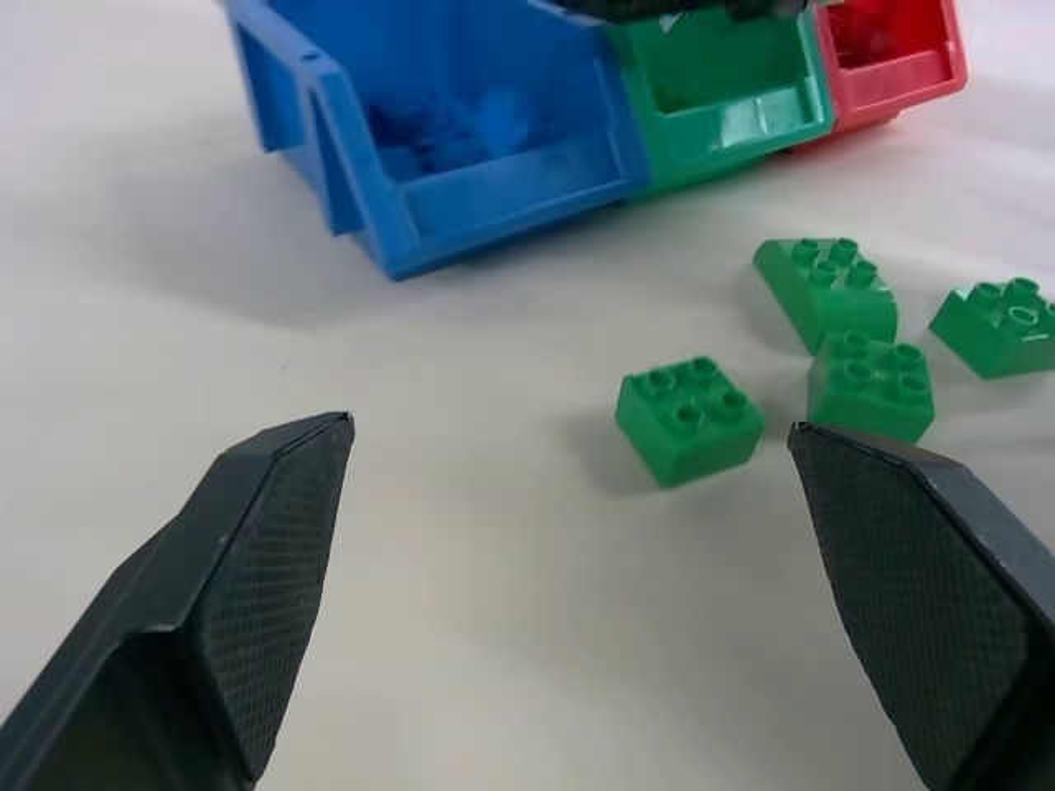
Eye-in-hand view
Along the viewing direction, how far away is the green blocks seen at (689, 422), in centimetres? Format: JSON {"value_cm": 18.8}
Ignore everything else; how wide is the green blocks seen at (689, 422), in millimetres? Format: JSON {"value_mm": 38}
